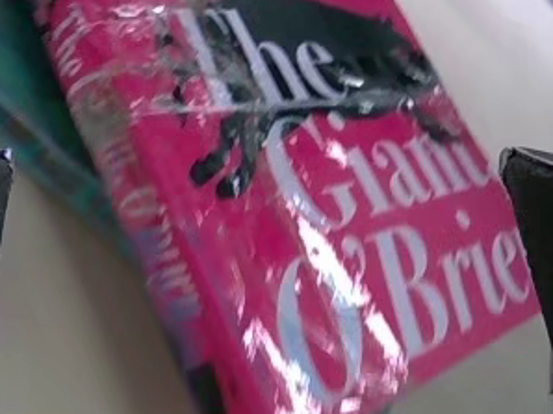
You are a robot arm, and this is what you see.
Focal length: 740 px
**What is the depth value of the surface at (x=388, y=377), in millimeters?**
213 mm.

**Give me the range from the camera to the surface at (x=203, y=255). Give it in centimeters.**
18.9 cm.

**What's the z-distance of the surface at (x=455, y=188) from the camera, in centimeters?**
28.2 cm.

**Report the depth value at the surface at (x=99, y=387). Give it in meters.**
0.202 m.

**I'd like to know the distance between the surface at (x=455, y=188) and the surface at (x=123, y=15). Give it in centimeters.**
14.2 cm.

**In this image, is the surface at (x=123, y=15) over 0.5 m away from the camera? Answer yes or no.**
No.

